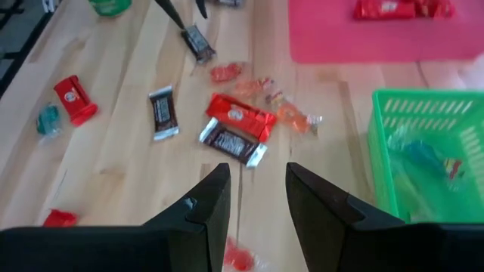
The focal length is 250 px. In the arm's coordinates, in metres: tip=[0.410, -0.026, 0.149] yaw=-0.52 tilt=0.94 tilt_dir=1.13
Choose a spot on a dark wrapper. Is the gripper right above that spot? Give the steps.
Dark wrapper: pixel (219, 138)
Where the gripper would land: (270, 238)
Error right in the image ≈ -0.052 m
Error up in the image ≈ 0.106 m
Image right, in the arm's axes = (cos(yaw), sin(yaw)) = (cos(-0.52), sin(-0.52)) = (0.868, -0.497)
Image up, in the arm's axes = (-sin(yaw), cos(yaw)) = (0.497, 0.868)
Move = error right × image right + error up × image up = -0.052 × (0.868, -0.497) + 0.106 × (0.497, 0.868) = (0.008, 0.118) m
New position = tip + move = (0.410, -0.026) + (0.008, 0.118) = (0.418, 0.092) m
Distance to move = √(0.008² + 0.118²) = 0.118 m
Lined up (within 0.02 m)? 0.118 ≥ 0.02, so no
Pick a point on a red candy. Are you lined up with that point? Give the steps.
Red candy: pixel (237, 114)
Where the gripper would land: (270, 238)
Error right in the image ≈ -0.030 m
Error up in the image ≈ 0.133 m
Image right, in the arm's axes = (cos(yaw), sin(yaw)) = (cos(-0.52), sin(-0.52)) = (0.868, -0.497)
Image up, in the arm's axes = (-sin(yaw), cos(yaw)) = (0.497, 0.868)
Move = error right × image right + error up × image up = -0.030 × (0.868, -0.497) + 0.133 × (0.497, 0.868) = (0.040, 0.130) m
New position = tip + move = (0.410, -0.026) + (0.040, 0.130) = (0.450, 0.104) m
Distance to move = √(0.040² + 0.130²) = 0.136 m
Lined up (within 0.02 m)? 0.136 ≥ 0.02, so no
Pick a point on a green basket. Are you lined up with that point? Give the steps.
Green basket: pixel (441, 114)
Where the gripper would land: (270, 238)
Error right in the image ≈ 0.176 m
Error up in the image ≈ 0.105 m
Image right, in the arm's axes = (cos(yaw), sin(yaw)) = (cos(-0.52), sin(-0.52)) = (0.868, -0.497)
Image up, in the arm's axes = (-sin(yaw), cos(yaw)) = (0.497, 0.868)
Move = error right × image right + error up × image up = 0.176 × (0.868, -0.497) + 0.105 × (0.497, 0.868) = (0.205, 0.004) m
New position = tip + move = (0.410, -0.026) + (0.205, 0.004) = (0.615, -0.022) m
Distance to move = √(0.205² + 0.004²) = 0.205 m
Lined up (within 0.02 m)? 0.205 ≥ 0.02, so no
